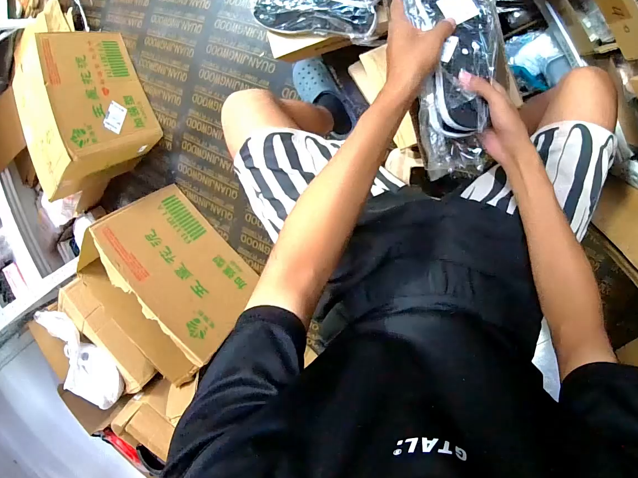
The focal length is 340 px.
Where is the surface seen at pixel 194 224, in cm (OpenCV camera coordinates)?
(-47.3, -4.7, 123.4)

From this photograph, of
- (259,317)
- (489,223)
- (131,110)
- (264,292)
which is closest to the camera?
(259,317)

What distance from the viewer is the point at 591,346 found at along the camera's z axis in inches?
10.78

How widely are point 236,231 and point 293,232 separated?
94.2cm

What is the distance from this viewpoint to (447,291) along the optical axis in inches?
17.64

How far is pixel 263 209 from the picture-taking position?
52.9 centimetres

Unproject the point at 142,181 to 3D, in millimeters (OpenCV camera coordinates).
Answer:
(-784, -228, 1339)

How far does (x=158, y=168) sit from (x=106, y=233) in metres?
0.426

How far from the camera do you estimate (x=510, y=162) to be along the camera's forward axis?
364 mm

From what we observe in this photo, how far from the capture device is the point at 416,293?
45.9cm

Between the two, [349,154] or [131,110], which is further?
[131,110]

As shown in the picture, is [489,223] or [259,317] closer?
[259,317]

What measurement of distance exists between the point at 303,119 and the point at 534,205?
42.9 cm

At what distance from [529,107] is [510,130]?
0.264 metres

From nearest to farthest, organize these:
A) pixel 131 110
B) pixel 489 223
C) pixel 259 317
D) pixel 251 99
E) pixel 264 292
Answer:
pixel 259 317
pixel 264 292
pixel 489 223
pixel 251 99
pixel 131 110

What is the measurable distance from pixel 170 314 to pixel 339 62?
101.9 cm

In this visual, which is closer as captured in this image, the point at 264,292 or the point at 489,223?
the point at 264,292

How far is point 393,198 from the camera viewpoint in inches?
20.17

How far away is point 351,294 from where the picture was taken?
19.41 inches

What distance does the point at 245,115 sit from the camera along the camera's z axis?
501 mm

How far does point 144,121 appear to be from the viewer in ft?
3.687

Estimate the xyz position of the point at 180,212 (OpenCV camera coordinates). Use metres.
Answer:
(-0.529, -0.089, 1.216)

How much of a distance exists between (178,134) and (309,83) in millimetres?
593
